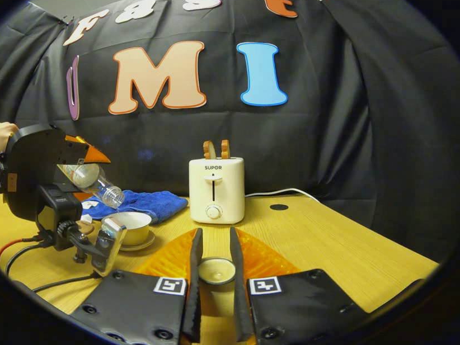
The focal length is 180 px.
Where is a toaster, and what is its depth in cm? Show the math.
Position in the image: (216, 190)
Edge pixels: (188, 188), (244, 188)
Size in the image = 244 - 188 = 56 px
Actual size ≈ 12.7 cm
Depth = focal length × actual size / size in the image = 180 × 12.7 / 56 = 40.8 cm
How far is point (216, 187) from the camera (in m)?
0.376
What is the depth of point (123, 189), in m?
0.656
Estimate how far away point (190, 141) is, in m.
0.612
